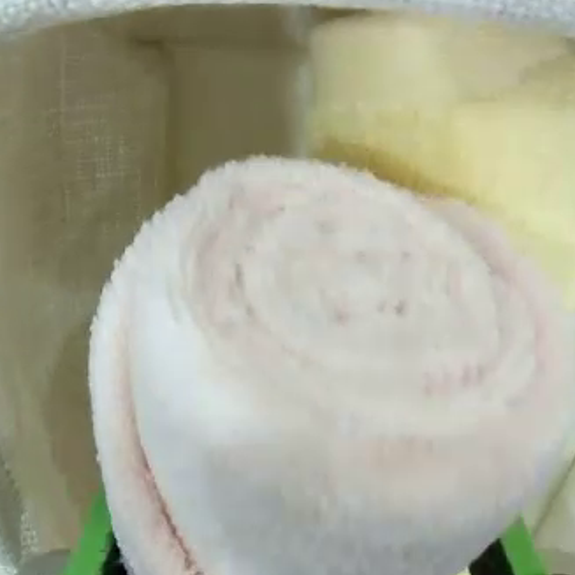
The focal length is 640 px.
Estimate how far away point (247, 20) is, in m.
0.16
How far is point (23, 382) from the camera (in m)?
0.12
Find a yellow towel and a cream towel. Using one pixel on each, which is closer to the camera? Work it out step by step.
Yellow towel: pixel (487, 115), depth ≈ 11.0 cm
Cream towel: pixel (331, 357), depth ≈ 8.9 cm
Compare the depths: 8.9 < 11.0
Answer: cream towel
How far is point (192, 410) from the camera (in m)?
0.09
